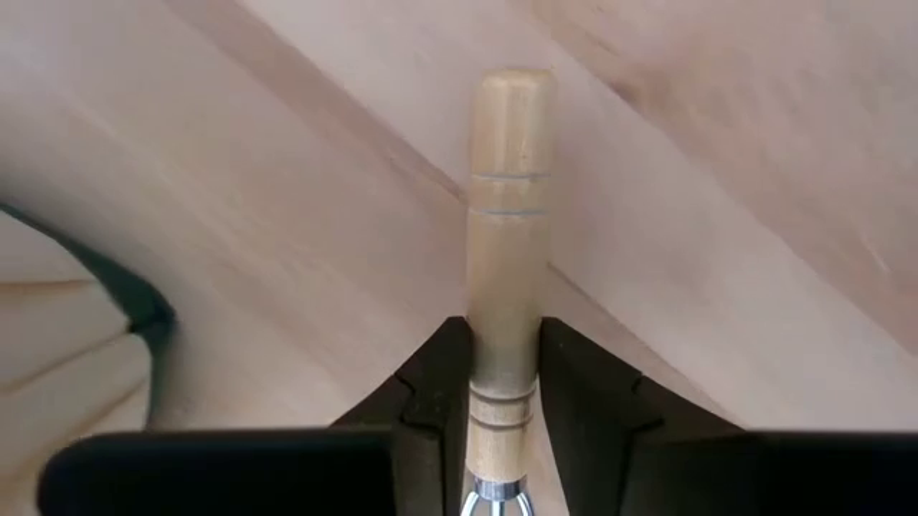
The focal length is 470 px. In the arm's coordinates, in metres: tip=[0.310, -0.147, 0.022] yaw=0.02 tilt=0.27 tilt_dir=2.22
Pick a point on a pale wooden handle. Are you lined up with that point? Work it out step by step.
Pale wooden handle: pixel (511, 123)
Where the gripper would land: (505, 343)
Offset right in the picture ≈ 0.001 m
Offset up in the picture ≈ 0.048 m
Picture right, in the arm's axes = (cos(yaw), sin(yaw)) = (cos(0.02), sin(0.02)) = (1.000, 0.020)
Picture up, in the arm's axes = (-sin(yaw), cos(yaw)) = (-0.020, 1.000)
Move = offset right × picture right + offset up × picture up = 0.001 × (1.000, 0.020) + 0.048 × (-0.020, 1.000) = (0.000, 0.048) m
Goal = tip + move = (0.310, -0.147) + (0.000, 0.048) = (0.310, -0.099) m
Distance to move = √(0.000² + 0.048²) = 0.048 m
Lined up (within 0.02 m)? 0.048 ≥ 0.02, so no
